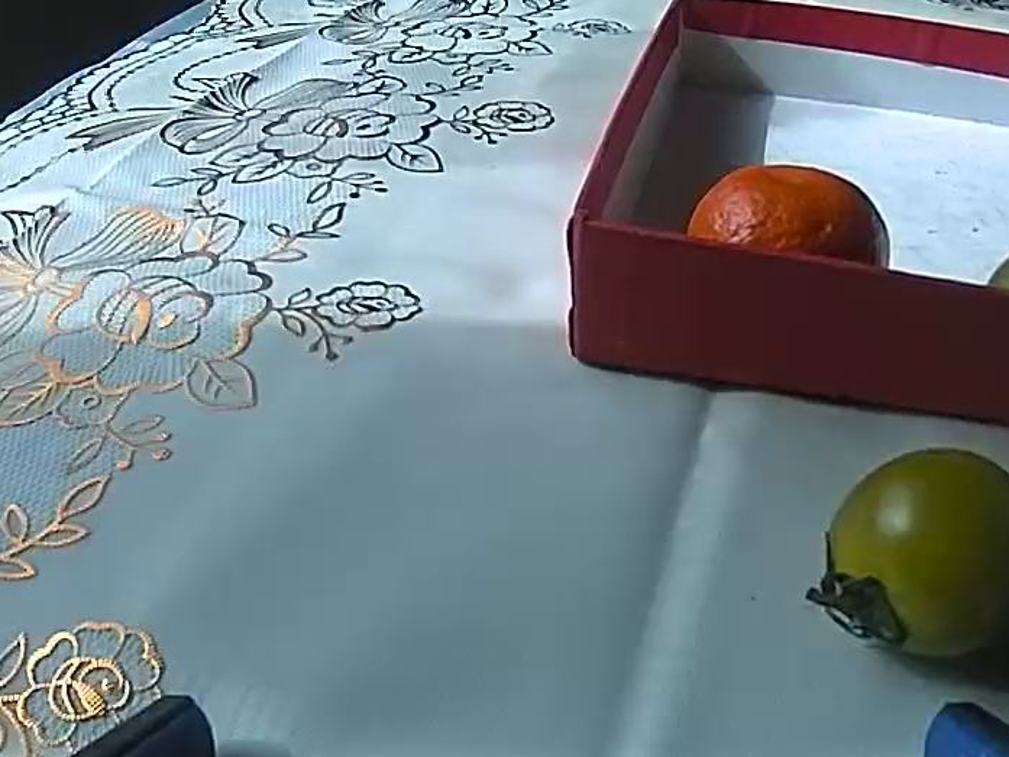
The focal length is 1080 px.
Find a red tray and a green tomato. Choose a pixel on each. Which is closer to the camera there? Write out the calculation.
Red tray: pixel (660, 303), depth ≈ 21.4 cm
Green tomato: pixel (934, 537), depth ≈ 15.0 cm
Comparison: 15.0 < 21.4
Answer: green tomato
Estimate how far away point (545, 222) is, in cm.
27.9
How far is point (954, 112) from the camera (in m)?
0.342
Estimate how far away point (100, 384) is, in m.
0.221
